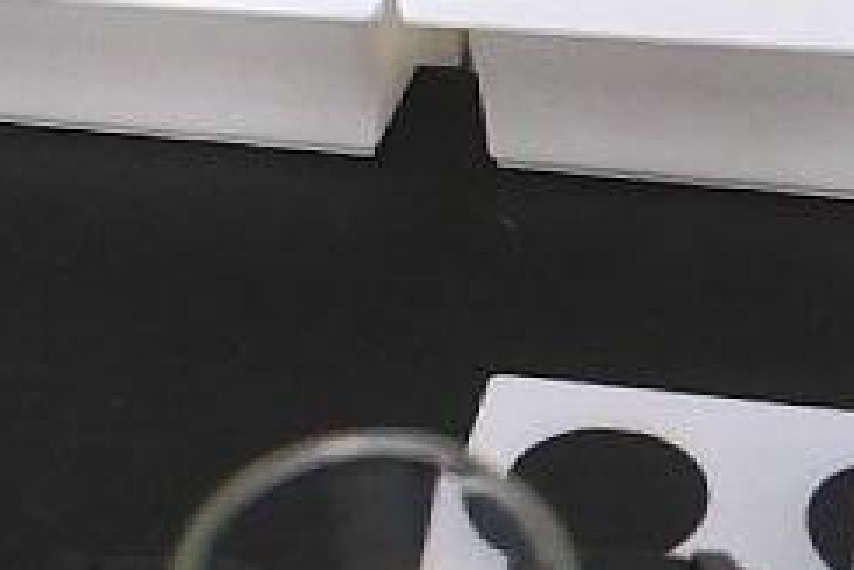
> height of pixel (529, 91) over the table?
Approximately 1.0 in
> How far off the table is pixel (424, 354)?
Approximately 0.0 in
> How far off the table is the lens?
Approximately 9.4 in
